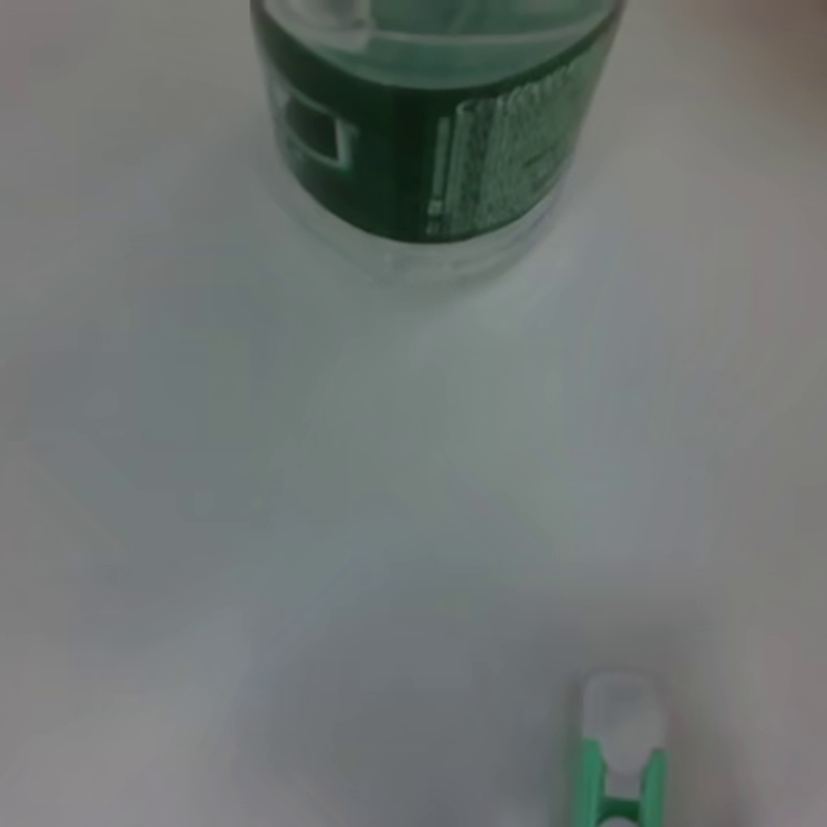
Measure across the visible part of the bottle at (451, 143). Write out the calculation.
Real size ≈ 5.3 cm
Edge pixels: (276, 143), (576, 143)
Apparent size = 576 - 276 = 300 px
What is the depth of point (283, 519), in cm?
21.2
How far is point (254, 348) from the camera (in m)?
0.222
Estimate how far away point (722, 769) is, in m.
0.198
